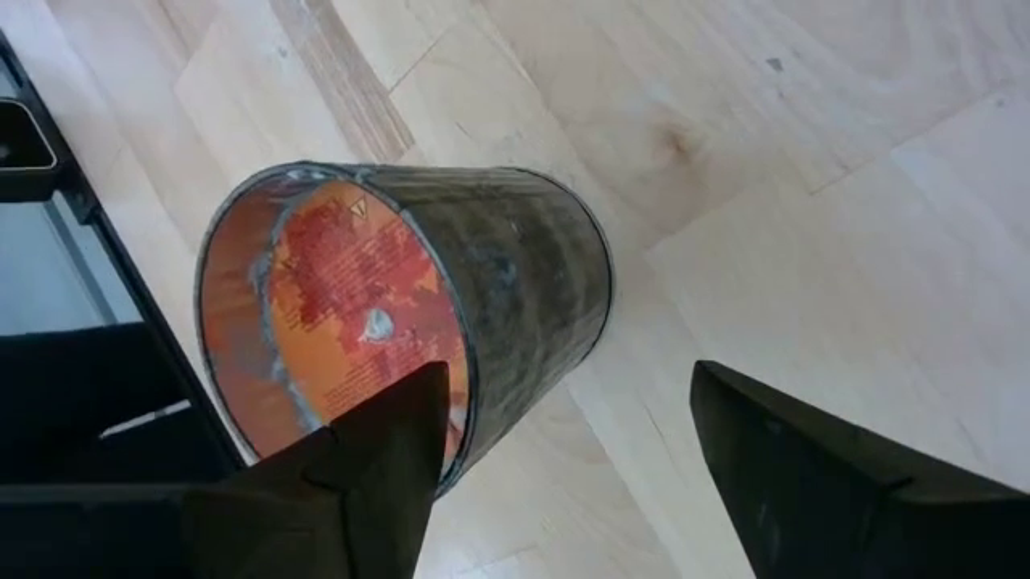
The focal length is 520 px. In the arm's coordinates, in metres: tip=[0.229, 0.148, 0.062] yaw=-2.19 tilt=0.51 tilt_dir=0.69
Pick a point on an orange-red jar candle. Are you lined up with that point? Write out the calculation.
Orange-red jar candle: pixel (403, 322)
Spot straight below the gripper: (650, 309)
Offset right in the picture ≈ -0.038 m
Offset up in the picture ≈ 0.010 m (as if seen from straight overhead; perspective puts the point's pixel below the landing spot)
Picture right, in the arm's axes = (cos(yaw), sin(yaw)) = (cos(-2.19), sin(-2.19)) = (-0.580, -0.814)
Picture up, in the arm's axes = (-sin(yaw), cos(yaw)) = (0.814, -0.580)
Move = offset right · picture right + offset up · picture up = -0.038 · (-0.580, -0.814) + 0.010 · (0.814, -0.580) = (0.030, 0.025) m
Target = tip + move = (0.229, 0.148) + (0.030, 0.025) = (0.259, 0.173) m
Length of the move = √(0.030² + 0.025²) = 0.039 m
Lined up (within 0.02 m)? 0.039 ≥ 0.02, so no
